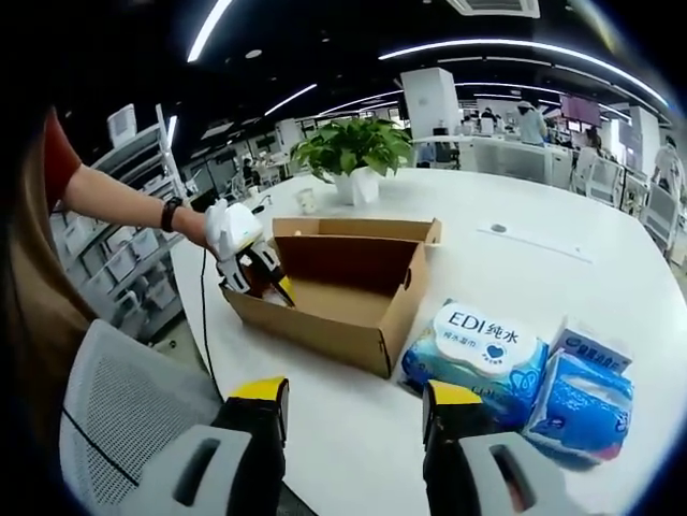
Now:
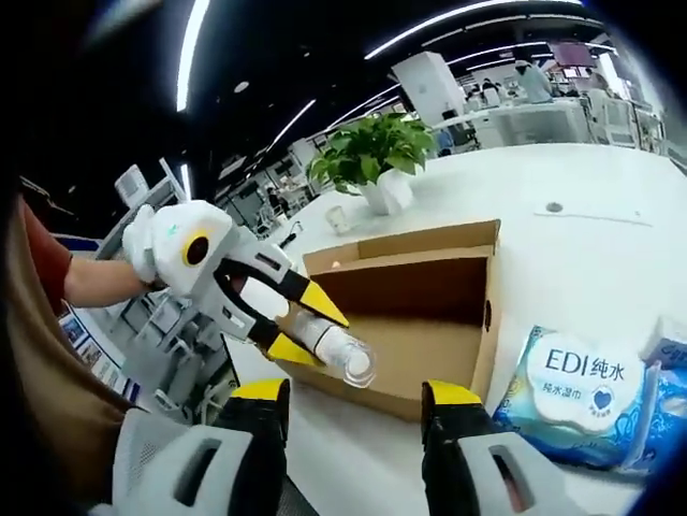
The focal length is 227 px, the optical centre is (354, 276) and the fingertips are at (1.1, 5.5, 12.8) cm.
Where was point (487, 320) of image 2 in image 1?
[407, 283]
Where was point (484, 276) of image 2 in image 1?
[412, 253]
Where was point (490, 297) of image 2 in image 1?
[412, 267]
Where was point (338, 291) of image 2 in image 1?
[295, 253]
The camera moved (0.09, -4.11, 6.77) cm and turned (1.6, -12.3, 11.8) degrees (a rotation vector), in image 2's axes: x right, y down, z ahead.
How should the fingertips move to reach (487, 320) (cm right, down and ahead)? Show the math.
Same point in image 1: (407, 283)
Lens distortion: too large to triangulate
Depth by eye ≈ 15.8 cm
Right of the camera ≈ 10.8 cm
Down from the camera ≈ 3.5 cm
From the fingertips = (right, down, depth) − fingertips = (10.8, 3.5, 15.8) − (1.1, 5.5, 12.8) = (9.7, -2.0, 3.0) cm
Between the fingers? no
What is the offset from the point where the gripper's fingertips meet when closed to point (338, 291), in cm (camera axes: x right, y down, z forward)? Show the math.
Same point in image 1: (295, 253)
Lens distortion: small
Corrected for the turn = (295, 253) rotated by (-1.6, 12.3, -11.8) degrees = (342, 267)
Shift in y = 267 − 291 = -24 px
Pixels from centre = 267 − 276 = -9 px
Depth = (focal length × move down − pixels from centre × move ahead) / shift = (227 × (-4.11) − (-9) × 6.77) / (-24) = (-932.97 − (-60.93)) / (-24) = -872.04 / (-24) = 36.3 cm
Right of the camera = (x − centre x) × depth / focal length = (338 − 354) × 36.3 / 227 = -2.6 cm
Down from the camera = (y − centre y) × depth / focal length = (291 − 276) × 36.3 / 227 = 2.4 cm
From the fingertips = (right, down, depth) − fingertips = (-2.6, 2.4, 36.3) − (1.1, 5.5, 12.8) = (-3.7, -3.1, 23.5) cm
Between the fingers? no
